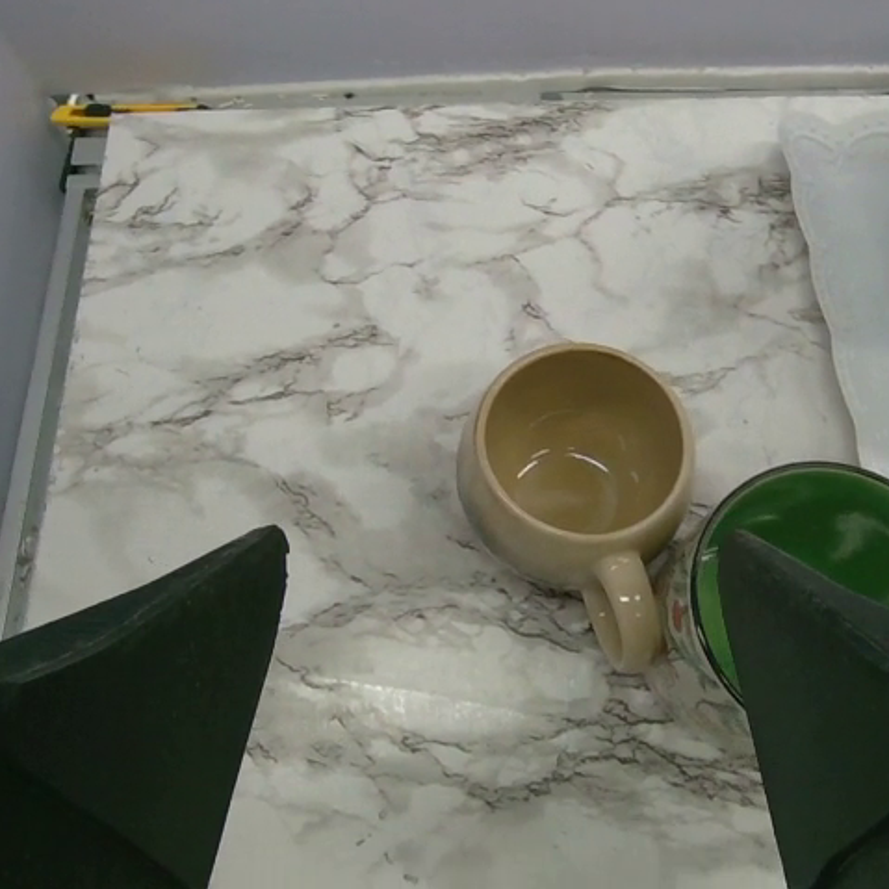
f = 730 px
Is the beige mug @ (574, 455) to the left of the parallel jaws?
No
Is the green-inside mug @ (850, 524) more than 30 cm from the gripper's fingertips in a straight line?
No
